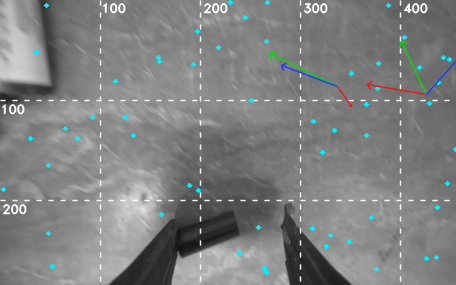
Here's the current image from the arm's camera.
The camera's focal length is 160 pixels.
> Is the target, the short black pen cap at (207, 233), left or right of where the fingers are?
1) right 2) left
2
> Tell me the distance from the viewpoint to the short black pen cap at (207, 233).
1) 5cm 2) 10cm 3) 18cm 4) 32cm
2
